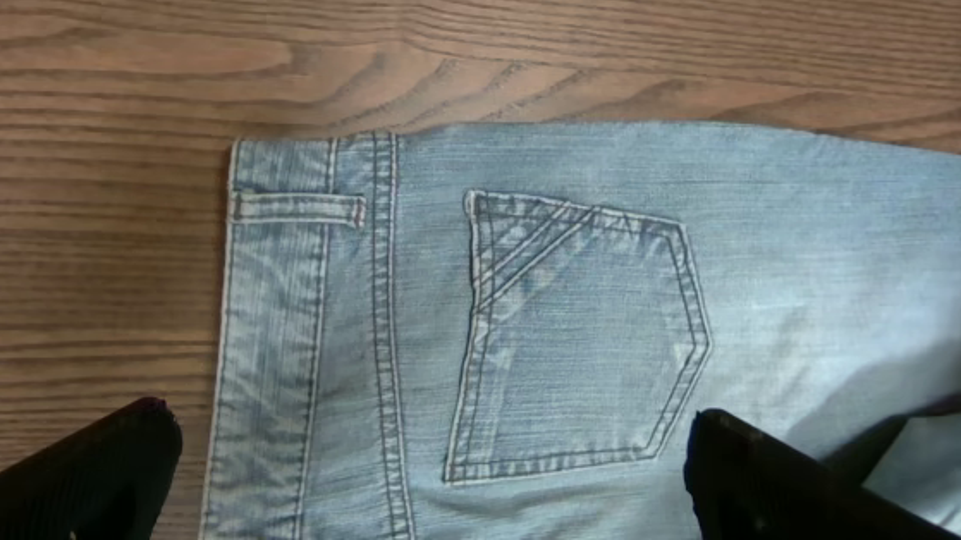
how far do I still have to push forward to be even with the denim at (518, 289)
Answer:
Approximately 15.1 centimetres.
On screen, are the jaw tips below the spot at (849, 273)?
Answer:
Yes.
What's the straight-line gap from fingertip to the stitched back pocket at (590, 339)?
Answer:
Close to 19.0 centimetres.
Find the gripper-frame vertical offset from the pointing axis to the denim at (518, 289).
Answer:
It's 6.6 centimetres down in the gripper's frame.
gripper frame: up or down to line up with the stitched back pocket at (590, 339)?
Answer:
Go down.
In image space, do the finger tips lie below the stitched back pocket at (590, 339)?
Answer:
Yes.
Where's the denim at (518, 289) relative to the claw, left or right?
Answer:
The answer is right.
